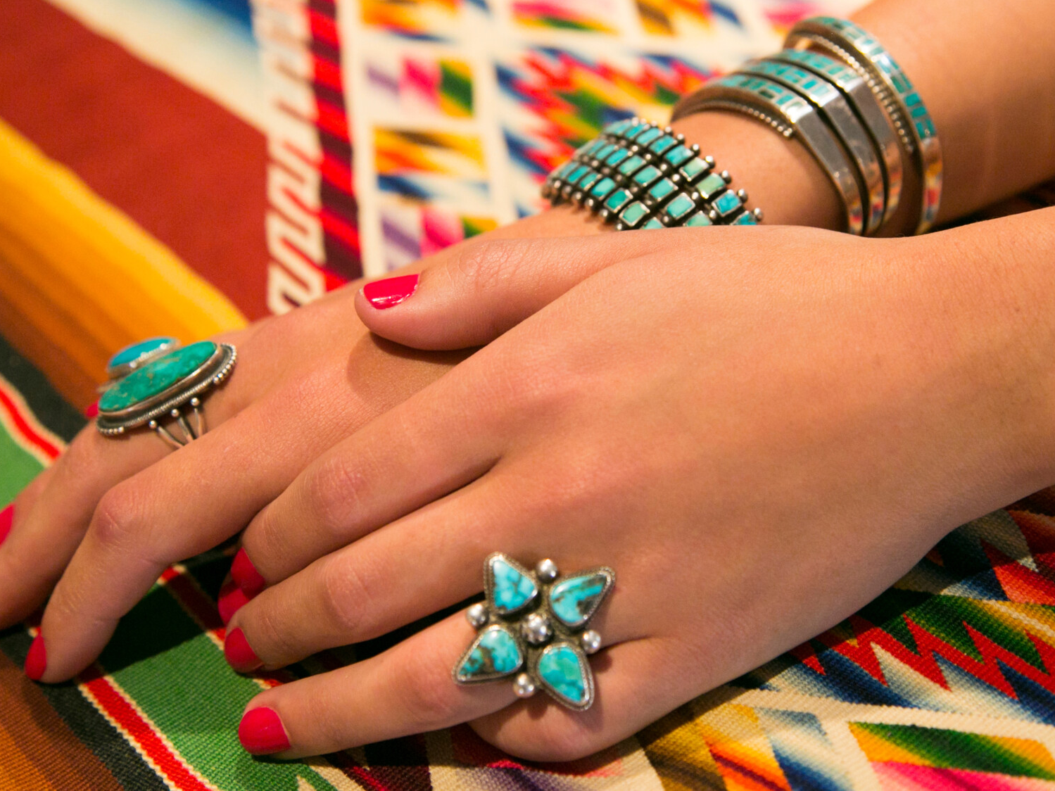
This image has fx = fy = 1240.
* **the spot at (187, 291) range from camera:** 331 millimeters
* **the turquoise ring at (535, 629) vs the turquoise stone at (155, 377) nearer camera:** the turquoise ring
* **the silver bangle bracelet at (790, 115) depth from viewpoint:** 300 millimeters
